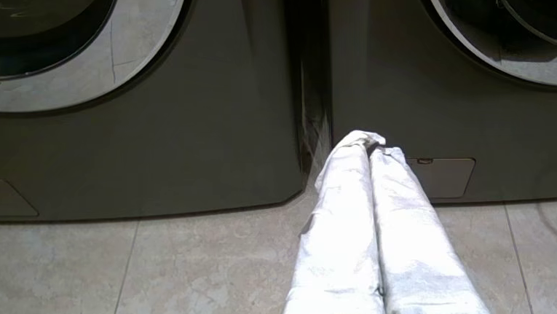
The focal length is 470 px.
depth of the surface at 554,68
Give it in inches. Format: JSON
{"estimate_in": 21.9}

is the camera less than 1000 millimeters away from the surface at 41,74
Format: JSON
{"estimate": true}

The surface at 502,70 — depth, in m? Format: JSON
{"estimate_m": 0.565}

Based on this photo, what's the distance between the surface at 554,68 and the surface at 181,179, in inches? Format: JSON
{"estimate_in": 22.5}

